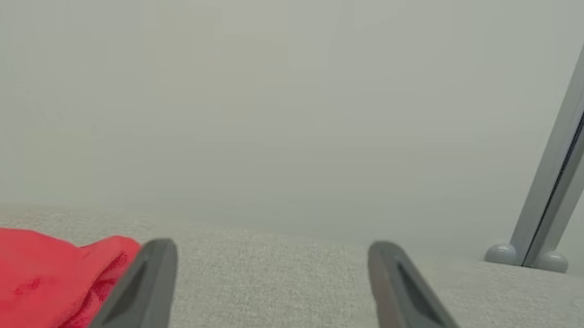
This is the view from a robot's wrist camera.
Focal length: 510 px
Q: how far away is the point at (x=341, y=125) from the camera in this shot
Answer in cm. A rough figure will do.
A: Maybe 66 centimeters.
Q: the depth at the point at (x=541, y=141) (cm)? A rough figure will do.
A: About 64 centimeters from the camera.
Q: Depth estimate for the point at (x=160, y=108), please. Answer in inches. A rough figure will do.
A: Close to 27 inches.
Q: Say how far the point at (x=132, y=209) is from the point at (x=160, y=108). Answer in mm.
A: Straight line: 162 millimeters.
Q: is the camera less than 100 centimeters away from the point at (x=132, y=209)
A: Yes
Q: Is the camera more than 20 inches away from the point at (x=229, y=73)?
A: Yes
